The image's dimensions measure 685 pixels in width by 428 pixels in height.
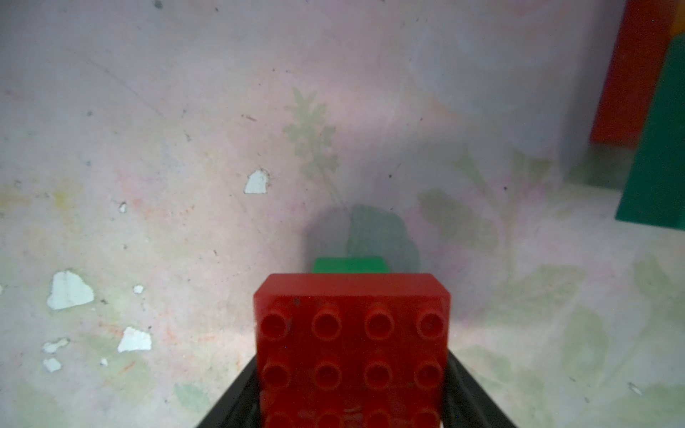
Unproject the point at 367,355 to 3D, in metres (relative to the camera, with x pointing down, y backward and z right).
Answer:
(0.039, -0.075, 0.007)

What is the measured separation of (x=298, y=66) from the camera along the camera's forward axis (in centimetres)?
10.1

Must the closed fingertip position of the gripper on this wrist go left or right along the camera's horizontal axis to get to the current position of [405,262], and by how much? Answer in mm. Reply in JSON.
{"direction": "right", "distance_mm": 28}

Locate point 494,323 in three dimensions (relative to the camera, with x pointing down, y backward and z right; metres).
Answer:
(0.049, -0.124, 0.076)

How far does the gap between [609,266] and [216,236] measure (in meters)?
0.194

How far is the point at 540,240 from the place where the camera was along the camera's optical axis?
0.118m

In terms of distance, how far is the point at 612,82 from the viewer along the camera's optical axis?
4.16 inches

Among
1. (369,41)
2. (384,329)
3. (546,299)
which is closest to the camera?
(384,329)

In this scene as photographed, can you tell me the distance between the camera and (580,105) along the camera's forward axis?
109 millimetres

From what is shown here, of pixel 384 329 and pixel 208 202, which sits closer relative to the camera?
pixel 384 329

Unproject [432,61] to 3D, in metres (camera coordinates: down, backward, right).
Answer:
(-0.064, -0.103, 0.037)

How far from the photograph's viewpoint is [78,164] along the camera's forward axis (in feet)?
0.339

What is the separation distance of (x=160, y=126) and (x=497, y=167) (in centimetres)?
15.0

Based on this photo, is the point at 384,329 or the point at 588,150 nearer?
the point at 384,329

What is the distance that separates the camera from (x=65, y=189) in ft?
0.343

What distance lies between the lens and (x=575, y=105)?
10.9 cm

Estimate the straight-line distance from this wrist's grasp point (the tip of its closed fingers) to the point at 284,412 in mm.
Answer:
29

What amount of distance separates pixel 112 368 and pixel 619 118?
0.255m

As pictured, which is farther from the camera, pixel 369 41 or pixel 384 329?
pixel 369 41

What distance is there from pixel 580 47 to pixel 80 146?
0.219m

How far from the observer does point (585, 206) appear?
116mm

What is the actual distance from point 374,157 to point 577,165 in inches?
3.78

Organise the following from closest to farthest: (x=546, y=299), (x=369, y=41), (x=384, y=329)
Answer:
1. (x=384, y=329)
2. (x=369, y=41)
3. (x=546, y=299)

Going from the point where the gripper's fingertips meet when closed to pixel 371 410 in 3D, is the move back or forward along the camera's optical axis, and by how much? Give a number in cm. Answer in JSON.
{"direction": "back", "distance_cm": 1.8}

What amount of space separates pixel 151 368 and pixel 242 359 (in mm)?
45

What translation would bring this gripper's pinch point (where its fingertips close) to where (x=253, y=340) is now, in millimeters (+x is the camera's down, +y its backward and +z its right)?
(4, -24, -46)

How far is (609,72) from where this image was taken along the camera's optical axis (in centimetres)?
10.7
